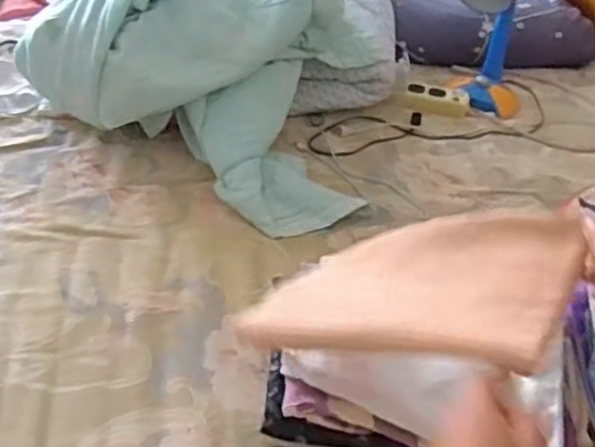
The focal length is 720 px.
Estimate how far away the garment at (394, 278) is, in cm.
65.8
